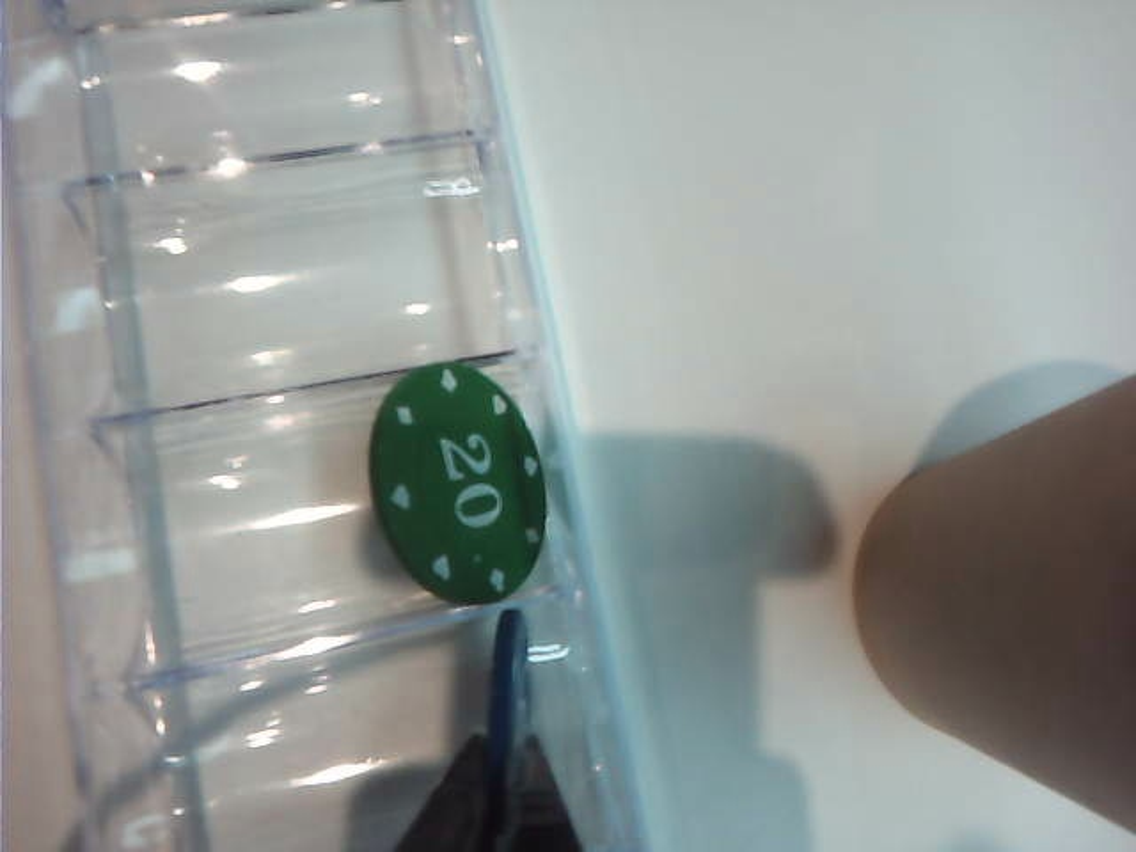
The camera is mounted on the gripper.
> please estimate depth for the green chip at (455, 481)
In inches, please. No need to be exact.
5in
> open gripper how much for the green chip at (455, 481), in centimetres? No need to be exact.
3cm
